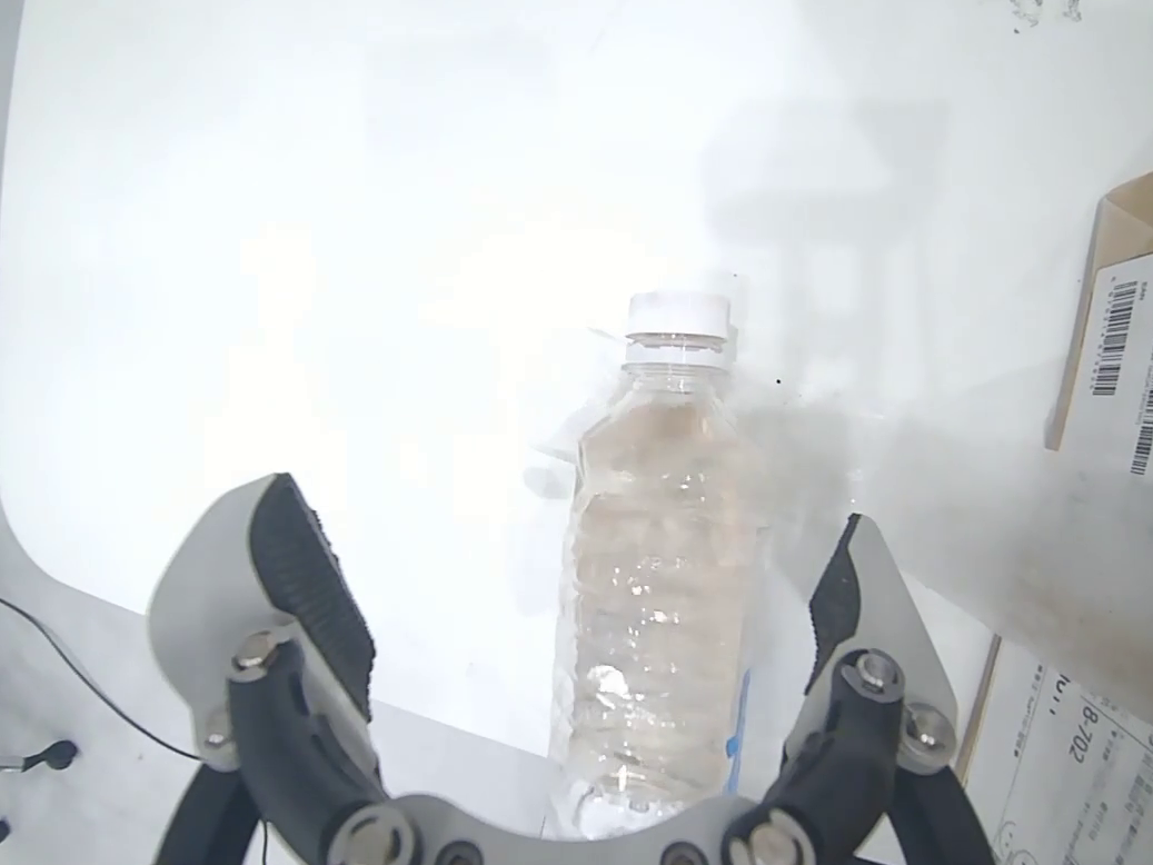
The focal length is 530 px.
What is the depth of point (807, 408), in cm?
18.5
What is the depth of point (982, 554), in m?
0.184
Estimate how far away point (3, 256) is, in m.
0.231
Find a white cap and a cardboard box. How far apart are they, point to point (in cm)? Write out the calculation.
White cap: pixel (692, 315), depth ≈ 14.9 cm
Cardboard box: pixel (1082, 832), depth ≈ 13.2 cm
Gap in the image plane ≈ 17.8 cm
Depth gap = 14.9 − 13.2 = 1.7 cm
Total distance = √(gap in the image plane² + depth gap²) = √(17.8² + 1.7²) = 17.9 cm
